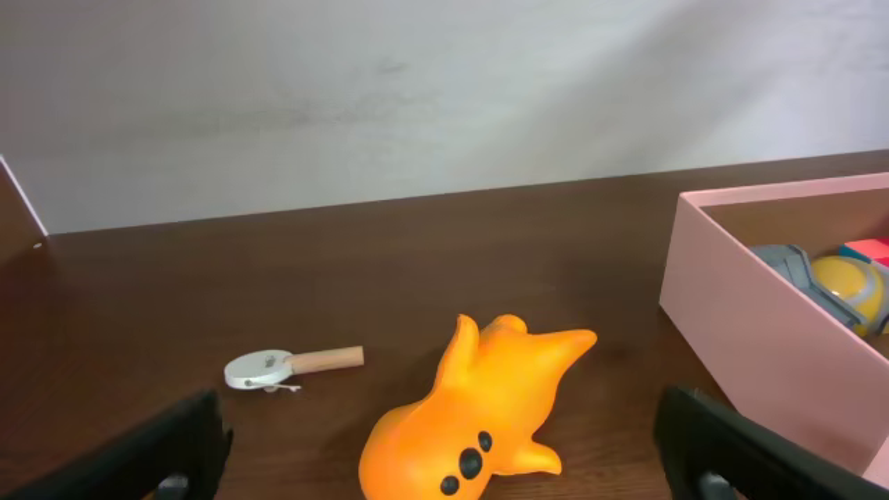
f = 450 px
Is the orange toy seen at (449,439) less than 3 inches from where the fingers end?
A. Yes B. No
B
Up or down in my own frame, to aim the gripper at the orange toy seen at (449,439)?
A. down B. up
A
